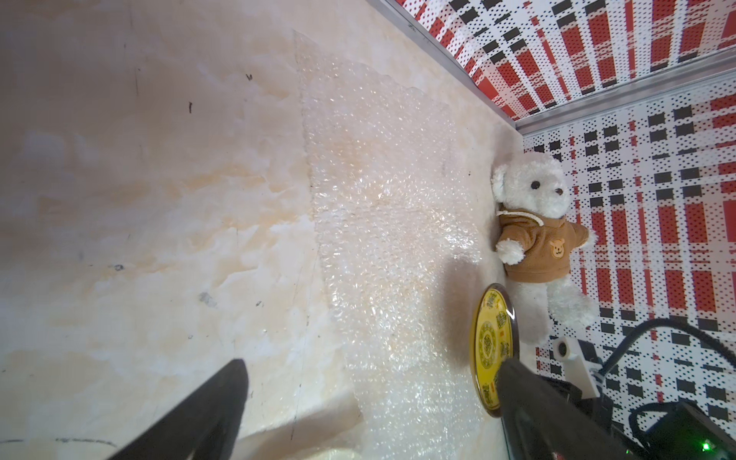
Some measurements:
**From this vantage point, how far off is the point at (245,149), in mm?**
About 184 millimetres from the camera.

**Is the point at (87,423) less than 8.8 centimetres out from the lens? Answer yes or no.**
no

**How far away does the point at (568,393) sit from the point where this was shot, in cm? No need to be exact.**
It's 34 centimetres away.

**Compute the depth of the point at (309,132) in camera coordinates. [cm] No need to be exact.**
22 centimetres, roughly.

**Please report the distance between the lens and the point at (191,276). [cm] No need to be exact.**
Close to 16 centimetres.

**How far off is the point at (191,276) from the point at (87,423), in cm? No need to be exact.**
About 7 centimetres apart.

